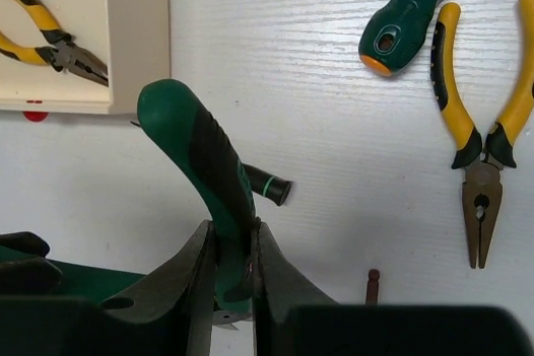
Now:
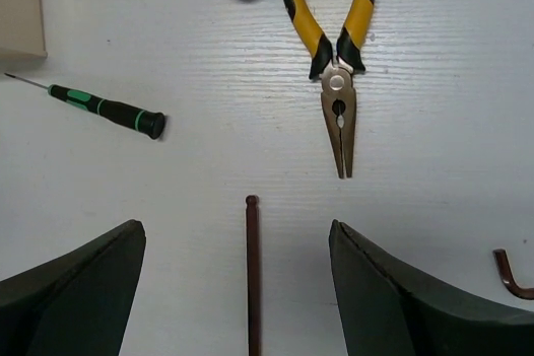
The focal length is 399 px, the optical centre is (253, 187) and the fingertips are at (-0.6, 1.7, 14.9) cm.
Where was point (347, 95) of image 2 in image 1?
[492, 191]
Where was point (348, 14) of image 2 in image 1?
[505, 108]
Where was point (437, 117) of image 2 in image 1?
out of view
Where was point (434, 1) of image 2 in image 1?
out of view
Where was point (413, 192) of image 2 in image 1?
out of view
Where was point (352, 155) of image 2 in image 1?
[488, 247]
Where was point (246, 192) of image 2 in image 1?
[366, 264]
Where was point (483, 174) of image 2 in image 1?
out of view
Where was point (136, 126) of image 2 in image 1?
[264, 192]
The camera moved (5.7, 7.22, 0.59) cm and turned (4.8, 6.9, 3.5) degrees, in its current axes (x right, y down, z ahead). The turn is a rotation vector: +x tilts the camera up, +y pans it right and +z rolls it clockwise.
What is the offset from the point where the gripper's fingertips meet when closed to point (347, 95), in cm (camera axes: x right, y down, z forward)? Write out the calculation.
Match in image 1: (492, 191)
Lens distortion: small
Corrected for the turn = (492, 191) rotated by (-4.8, -6.9, -3.5) degrees = (432, 211)
Disparity in y = 211 − 95 = 116 px
Pixels from centre = 211 − 187 = 24 px
Depth = (focal length × move down − pixels from centre × move ahead) / disparity = (399 × 7.22 − 24 × 0.59) / 116 = (2880.78 − 14.16) / 116 = 2866.62 / 116 = 24.7 cm
Right of the camera = (x − centre x) × depth / focal length = (347 − 253) × 24.7 / 399 = 5.8 cm
Down from the camera = (y − centre y) × depth / focal length = (95 − 187) × 24.7 / 399 = -5.7 cm
From the fingertips = (right, down, depth) − fingertips = (5.8, -5.7, 24.7) − (-0.6, 1.7, 14.9) = (6.4, -7.4, 9.8) cm
Between the fingers? no
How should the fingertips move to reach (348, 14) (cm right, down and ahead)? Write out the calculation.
Match in image 1: (505, 108)
Lens distortion: small
Corrected for the turn = (505, 108) rotated by (-4.8, -6.9, -3.5) degrees = (436, 134)
Disparity in y = 134 − 14 = 120 px
Pixels from centre = 134 − 187 = -53 px
Depth = (focal length × move down − pixels from centre × move ahead) / disparity = (399 × 7.22 − (-53) × 0.59) / 120 = (2880.78 − (-31.27)) / 120 = 2912.05 / 120 = 24.3 cm
Right of the camera ≈ 5.9 cm
Down from the camera ≈ -10.6 cm
From the fingertips = (right, down, depth) − fingertips = (5.9, -10.6, 24.3) − (-0.6, 1.7, 14.9) = (6.5, -12.3, 9.4) cm
Between the fingers? no
